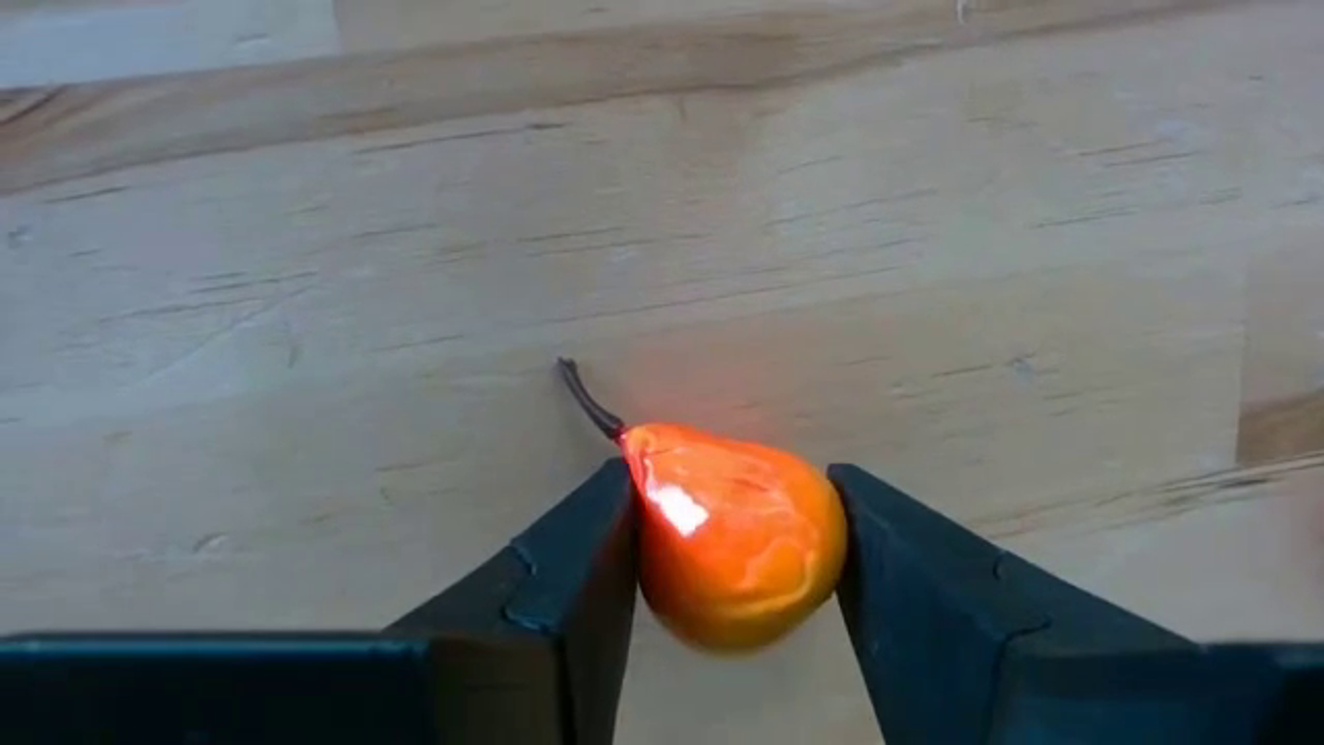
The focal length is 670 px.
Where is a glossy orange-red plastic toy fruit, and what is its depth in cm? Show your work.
Pixel: (741, 530)
Edge pixels: (645, 595), (713, 435)
Size in pixels = √((713 - 645)² + (595 - 435)²) = 174 px
True size ≈ 2.5 cm
Depth = focal length · true size / size in pixels = 670 · 2.5 / 174 = 9.6 cm
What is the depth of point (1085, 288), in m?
0.117
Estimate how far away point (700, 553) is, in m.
0.089
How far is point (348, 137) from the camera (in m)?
0.094
